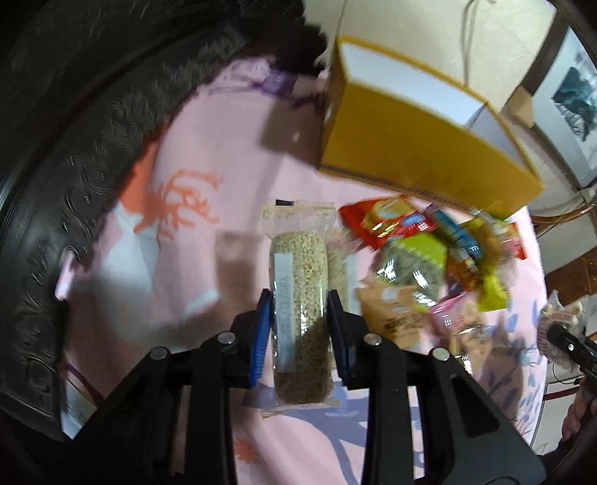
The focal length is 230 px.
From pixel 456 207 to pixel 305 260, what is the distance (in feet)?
0.874

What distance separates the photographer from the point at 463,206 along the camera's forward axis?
25.5 cm

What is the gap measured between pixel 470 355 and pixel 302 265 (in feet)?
0.671

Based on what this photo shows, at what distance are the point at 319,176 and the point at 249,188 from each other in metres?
0.079

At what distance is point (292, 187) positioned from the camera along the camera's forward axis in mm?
238

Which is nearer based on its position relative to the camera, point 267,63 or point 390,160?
point 390,160

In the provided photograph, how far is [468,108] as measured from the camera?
0.996ft

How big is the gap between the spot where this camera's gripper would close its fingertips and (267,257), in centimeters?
7.6

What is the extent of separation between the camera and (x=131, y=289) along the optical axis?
16.1 cm

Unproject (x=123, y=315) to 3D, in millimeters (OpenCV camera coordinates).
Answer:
(-152, 68, 148)

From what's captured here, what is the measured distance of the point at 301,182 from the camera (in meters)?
0.242

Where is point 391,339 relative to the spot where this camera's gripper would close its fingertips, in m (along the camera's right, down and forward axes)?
(0.069, 0.041, 0.017)

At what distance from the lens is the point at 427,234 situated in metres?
0.220

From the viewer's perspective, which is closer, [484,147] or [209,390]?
[209,390]

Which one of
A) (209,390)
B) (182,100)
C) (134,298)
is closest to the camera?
(209,390)

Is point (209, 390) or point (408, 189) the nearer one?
point (209, 390)

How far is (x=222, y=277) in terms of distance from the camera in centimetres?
17.9

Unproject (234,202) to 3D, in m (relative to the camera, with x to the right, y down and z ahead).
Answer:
(-0.063, -0.035, 0.220)

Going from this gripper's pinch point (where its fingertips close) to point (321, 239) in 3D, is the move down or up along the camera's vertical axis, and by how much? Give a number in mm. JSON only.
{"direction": "up", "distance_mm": 34}

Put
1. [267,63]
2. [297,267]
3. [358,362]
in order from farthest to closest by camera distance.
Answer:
[267,63], [297,267], [358,362]

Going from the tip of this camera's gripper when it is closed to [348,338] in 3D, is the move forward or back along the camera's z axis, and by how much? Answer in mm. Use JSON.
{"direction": "back", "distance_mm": 49}

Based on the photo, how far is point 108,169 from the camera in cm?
13.6

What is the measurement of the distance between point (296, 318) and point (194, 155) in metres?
0.218

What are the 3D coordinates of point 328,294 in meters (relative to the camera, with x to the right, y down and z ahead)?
(0.016, 0.030, 0.116)

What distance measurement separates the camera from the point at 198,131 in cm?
25.1

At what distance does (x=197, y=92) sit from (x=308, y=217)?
0.328 meters

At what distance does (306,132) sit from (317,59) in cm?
21.6
